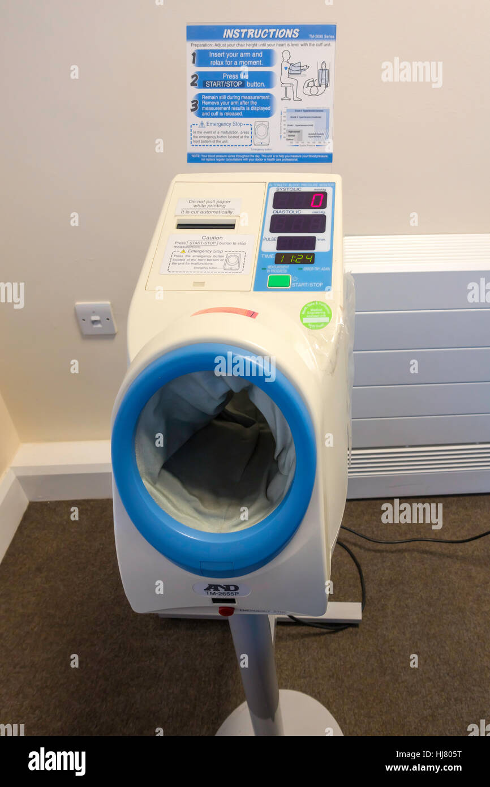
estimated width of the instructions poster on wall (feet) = 1
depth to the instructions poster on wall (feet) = 4
